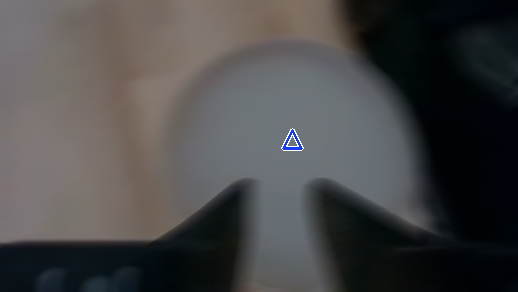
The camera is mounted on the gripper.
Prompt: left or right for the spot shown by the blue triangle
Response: Right

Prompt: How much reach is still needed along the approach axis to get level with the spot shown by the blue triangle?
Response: 106 mm

